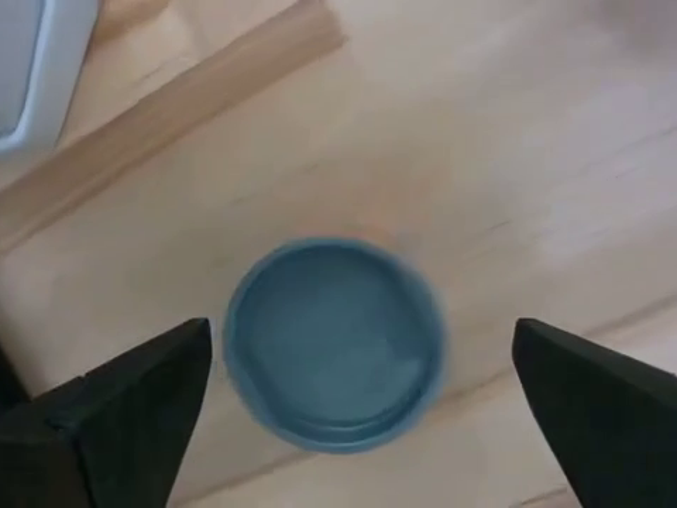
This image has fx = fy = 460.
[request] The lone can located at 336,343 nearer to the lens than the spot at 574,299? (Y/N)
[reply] Y
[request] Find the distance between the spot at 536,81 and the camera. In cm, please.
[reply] 17.7 centimeters
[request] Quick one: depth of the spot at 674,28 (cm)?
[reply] 17.0 centimeters
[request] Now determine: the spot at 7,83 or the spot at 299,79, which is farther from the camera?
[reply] the spot at 299,79
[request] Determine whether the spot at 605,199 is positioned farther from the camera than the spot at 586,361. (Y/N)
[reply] Y
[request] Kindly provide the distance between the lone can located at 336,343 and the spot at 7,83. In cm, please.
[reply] 14.2 centimeters
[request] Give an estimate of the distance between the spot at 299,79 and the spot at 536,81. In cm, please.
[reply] 9.2 centimeters
